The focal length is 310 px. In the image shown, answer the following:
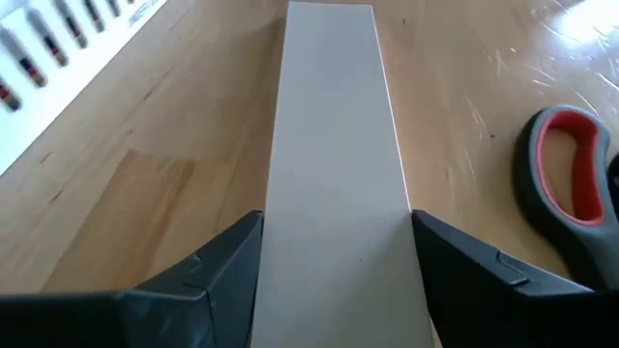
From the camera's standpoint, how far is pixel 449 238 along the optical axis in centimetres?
8.3

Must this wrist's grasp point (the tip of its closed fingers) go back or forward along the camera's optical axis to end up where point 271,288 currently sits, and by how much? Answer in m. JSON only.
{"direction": "back", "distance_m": 0.022}

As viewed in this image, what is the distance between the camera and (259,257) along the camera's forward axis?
3.66 inches

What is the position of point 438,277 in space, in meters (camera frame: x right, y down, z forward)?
(0.035, 0.028, 0.084)

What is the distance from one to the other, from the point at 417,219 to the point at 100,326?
0.085 metres

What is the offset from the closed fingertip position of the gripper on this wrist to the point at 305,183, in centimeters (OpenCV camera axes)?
(-1.2, -1.6, 0.1)

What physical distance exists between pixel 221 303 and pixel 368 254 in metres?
0.047

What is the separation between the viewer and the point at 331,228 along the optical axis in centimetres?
10.0

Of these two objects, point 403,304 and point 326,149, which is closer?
point 403,304

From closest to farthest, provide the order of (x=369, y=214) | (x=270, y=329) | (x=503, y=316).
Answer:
1. (x=503, y=316)
2. (x=270, y=329)
3. (x=369, y=214)

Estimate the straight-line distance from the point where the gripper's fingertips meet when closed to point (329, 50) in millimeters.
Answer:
92

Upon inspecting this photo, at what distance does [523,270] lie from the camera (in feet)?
0.215

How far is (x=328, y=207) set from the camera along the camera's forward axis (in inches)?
4.12

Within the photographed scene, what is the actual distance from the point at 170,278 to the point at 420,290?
6.5 cm

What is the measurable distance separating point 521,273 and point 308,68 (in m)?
0.117

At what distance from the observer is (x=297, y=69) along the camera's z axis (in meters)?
0.146

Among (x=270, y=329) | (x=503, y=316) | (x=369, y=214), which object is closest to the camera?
(x=503, y=316)

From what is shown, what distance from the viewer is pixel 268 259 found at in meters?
0.093

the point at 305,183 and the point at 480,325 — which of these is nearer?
the point at 480,325

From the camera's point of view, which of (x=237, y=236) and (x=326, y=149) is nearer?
(x=237, y=236)

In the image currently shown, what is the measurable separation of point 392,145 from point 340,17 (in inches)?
3.61

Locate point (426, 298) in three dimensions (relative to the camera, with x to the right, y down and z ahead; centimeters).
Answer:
(3.3, 3.4, 8.7)

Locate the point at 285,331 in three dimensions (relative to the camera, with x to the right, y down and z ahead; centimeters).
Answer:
(-0.6, 4.1, 8.2)

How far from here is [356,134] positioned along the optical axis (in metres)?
0.124

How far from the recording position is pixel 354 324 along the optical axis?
8.3 centimetres

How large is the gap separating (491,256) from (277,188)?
6.6cm

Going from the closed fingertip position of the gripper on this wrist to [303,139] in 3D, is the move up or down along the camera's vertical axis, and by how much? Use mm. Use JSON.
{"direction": "up", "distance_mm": 32}
